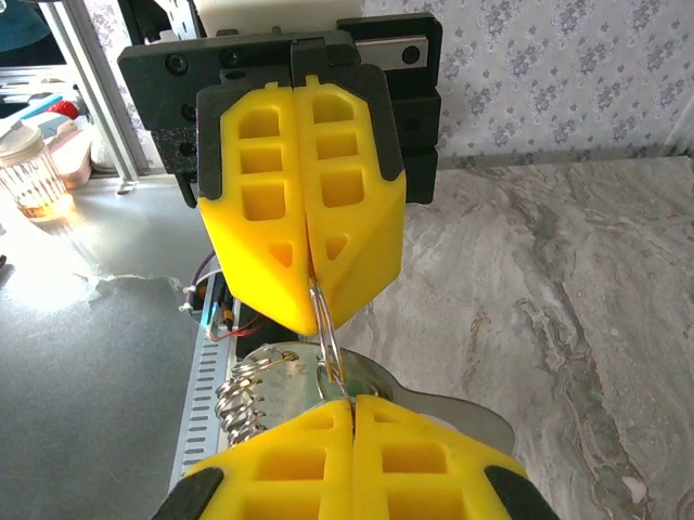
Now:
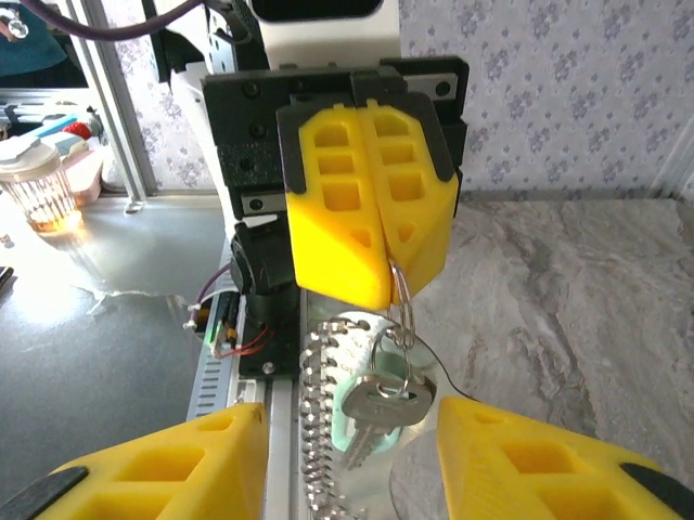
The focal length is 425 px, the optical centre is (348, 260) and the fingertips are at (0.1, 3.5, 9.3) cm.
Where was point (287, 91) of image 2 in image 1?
[220, 65]
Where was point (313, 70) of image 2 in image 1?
[252, 38]
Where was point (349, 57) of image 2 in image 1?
[301, 19]
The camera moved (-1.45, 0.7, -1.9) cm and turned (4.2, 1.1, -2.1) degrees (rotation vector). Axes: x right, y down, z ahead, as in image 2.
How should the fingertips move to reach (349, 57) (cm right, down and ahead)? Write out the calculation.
Match in image 1: (301, 19)
Lens distortion: small
Without the rotation = (301, 19) rotated by (-4.2, -1.1, 2.1) degrees = (303, 57)
Parallax in x = 303 - 349 = -46 px
Pixels from centre = 303 - 348 = -45 px
Depth = (focal length * move right - pixels from centre * move ahead) / parallax = (425 * (-1.45) - (-45) * (-1.9)) / (-46) = (-616.25 - 85.5) / (-46) = -701.75 / (-46) = 15.3 cm
Right of the camera = (x - centre x) * depth / focal length = (349 - 348) * 15.3 / 425 = 0.0 cm
Down from the camera = (y - centre y) * depth / focal length = (57 - 260) * 15.3 / 425 = -7.3 cm
From the fingertips = (right, down, depth) - fingertips = (0.0, -7.3, 15.3) - (0.1, 3.5, 9.3) = (-0.1, -10.8, 6.0) cm
Would closing now pinch that exact spot? no
